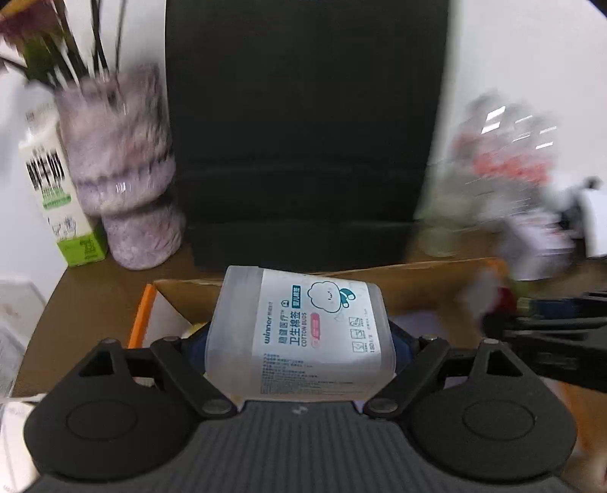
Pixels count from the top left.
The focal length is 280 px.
Pixel (378, 365) sits 11.1 cm from the camera.
The scene depth at pixel (257, 108) is 21.7 cm.
From the lens, pixel (318, 18) is about 16.9 cm away.
Pixel (184, 246) appears at a camera distance of 35.1 cm.
The camera sees pixel (181, 168) at a depth of 24.5 cm.
